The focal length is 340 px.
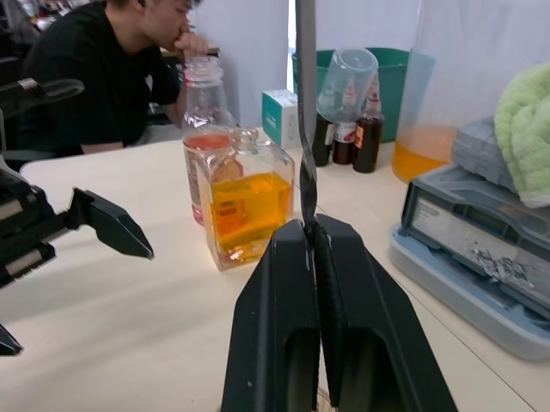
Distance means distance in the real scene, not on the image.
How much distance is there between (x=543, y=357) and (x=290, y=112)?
1.547ft

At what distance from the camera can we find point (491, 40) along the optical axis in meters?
0.385

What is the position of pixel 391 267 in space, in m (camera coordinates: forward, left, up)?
(0.373, -0.131, -0.070)

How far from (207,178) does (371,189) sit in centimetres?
29.0

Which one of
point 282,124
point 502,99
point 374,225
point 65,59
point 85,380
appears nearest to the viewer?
point 85,380

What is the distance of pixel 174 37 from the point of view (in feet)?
3.148

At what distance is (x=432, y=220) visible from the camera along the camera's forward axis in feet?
1.120

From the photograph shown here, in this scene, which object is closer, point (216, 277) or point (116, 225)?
point (116, 225)

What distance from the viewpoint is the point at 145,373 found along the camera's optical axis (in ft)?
0.862

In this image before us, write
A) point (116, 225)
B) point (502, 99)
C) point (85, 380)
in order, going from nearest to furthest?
point (116, 225) < point (85, 380) < point (502, 99)

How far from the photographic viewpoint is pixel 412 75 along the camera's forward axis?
47.6cm

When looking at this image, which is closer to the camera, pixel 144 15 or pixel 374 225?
pixel 374 225

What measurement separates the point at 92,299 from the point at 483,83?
0.503m

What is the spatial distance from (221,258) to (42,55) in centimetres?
85.3

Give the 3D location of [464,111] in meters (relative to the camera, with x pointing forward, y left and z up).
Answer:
(0.434, -0.249, 0.122)

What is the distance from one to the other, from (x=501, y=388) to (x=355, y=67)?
0.407 metres

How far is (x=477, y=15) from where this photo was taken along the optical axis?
14.88 inches

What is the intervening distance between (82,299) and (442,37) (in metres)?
0.503

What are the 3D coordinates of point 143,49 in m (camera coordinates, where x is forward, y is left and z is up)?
(0.997, 0.388, 0.462)

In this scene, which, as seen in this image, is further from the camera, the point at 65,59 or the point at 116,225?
the point at 65,59

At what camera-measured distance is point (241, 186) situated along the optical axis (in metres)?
0.327

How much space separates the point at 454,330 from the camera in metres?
0.303

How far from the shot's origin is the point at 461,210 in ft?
1.023
